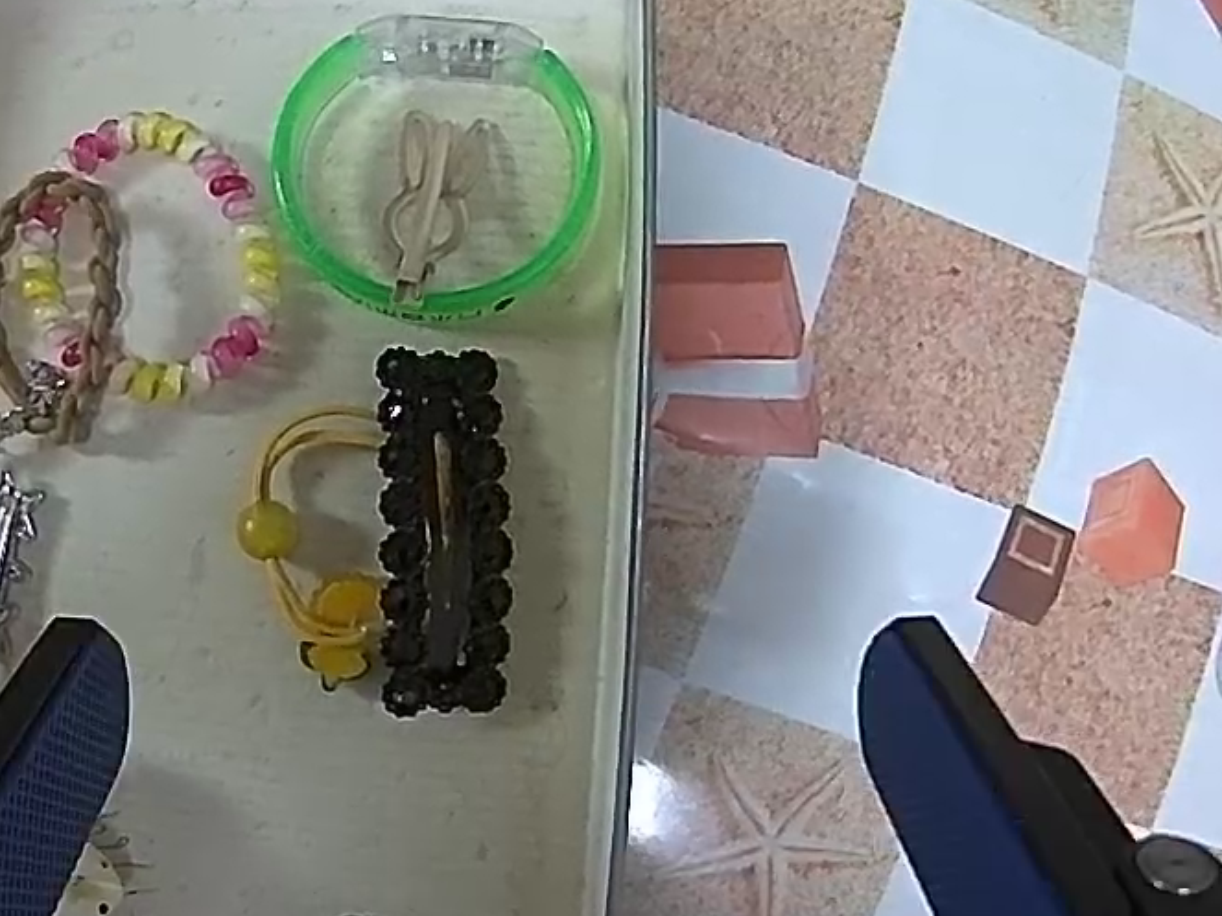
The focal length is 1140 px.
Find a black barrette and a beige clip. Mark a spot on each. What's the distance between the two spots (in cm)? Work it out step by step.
Black barrette: at (443, 531), depth ≈ 24.6 cm
Beige clip: at (430, 199), depth ≈ 26.9 cm
Gap across the image ≈ 7.5 cm
Depth gap = 26.9 - 24.6 = 2.3 cm
Straight-line distance = sqrt(gap across the image^2 + depth gap^2) = sqrt(7.5^2 + 2.3^2) = 7.8 cm
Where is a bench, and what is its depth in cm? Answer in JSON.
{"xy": [1075, 117], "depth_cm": 27.8}
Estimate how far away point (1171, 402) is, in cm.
26.2
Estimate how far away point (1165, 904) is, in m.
0.07
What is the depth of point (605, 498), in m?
0.26
